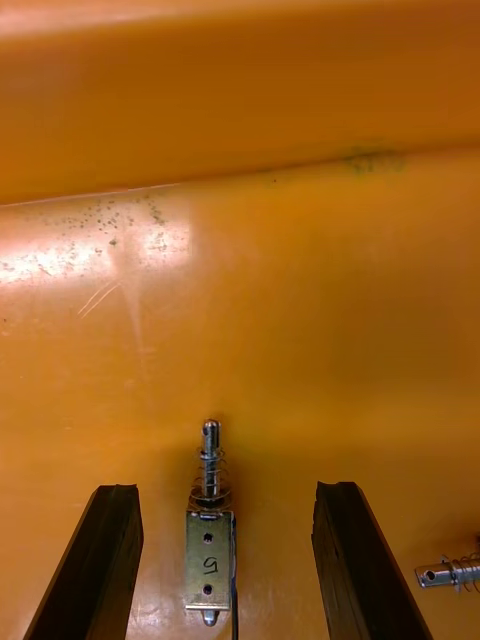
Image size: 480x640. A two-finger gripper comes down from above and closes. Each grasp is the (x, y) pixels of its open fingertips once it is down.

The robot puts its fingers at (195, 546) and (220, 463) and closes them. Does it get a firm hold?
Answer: No

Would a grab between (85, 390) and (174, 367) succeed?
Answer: No

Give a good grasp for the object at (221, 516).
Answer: [[153, 501], [267, 502]]

